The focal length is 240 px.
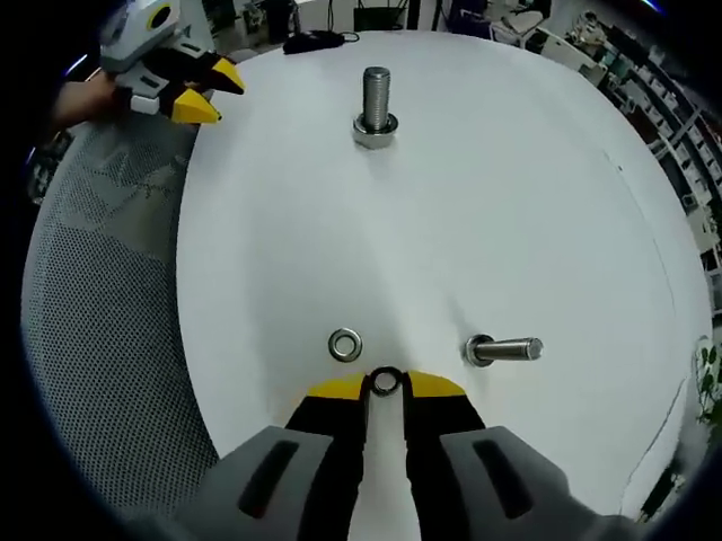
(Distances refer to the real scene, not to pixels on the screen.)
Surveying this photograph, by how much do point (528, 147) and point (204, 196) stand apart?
331mm

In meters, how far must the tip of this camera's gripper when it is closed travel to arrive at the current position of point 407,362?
0.008

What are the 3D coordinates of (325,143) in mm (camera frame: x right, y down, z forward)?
(-45, -111, 186)

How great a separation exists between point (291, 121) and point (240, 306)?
0.19 metres

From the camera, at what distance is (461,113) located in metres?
0.21

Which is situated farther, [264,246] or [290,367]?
[264,246]

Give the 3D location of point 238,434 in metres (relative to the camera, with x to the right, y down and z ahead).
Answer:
(-0.093, 0.111, 0.111)

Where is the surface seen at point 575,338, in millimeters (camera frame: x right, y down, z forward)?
(156, 54, 131)

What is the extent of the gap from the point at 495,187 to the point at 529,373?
146 mm

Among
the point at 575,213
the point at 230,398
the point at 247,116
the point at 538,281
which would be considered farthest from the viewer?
the point at 247,116

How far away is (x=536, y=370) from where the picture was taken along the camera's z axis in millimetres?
126

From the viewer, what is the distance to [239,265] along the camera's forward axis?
0.15m

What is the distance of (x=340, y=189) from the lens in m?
0.17

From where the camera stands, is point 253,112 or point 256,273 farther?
point 253,112

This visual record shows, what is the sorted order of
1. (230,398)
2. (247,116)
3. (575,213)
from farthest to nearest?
1. (247,116)
2. (575,213)
3. (230,398)

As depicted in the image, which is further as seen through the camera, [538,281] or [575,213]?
[575,213]

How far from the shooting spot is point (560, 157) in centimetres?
19.5

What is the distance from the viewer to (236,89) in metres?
0.15

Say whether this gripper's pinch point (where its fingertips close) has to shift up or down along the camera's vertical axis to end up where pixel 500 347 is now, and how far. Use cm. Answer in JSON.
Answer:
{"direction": "up", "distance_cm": 1.8}

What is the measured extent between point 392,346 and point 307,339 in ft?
0.17

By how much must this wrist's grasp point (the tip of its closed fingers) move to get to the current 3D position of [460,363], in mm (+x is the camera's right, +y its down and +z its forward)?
(40, 2, 2)

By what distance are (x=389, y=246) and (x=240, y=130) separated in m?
0.22

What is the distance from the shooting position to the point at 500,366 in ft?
0.42

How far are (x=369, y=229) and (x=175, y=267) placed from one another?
0.550 ft

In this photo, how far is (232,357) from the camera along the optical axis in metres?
0.13

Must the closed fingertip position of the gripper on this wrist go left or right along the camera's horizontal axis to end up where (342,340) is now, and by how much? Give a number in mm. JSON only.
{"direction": "left", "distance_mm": 31}

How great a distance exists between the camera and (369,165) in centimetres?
17.7
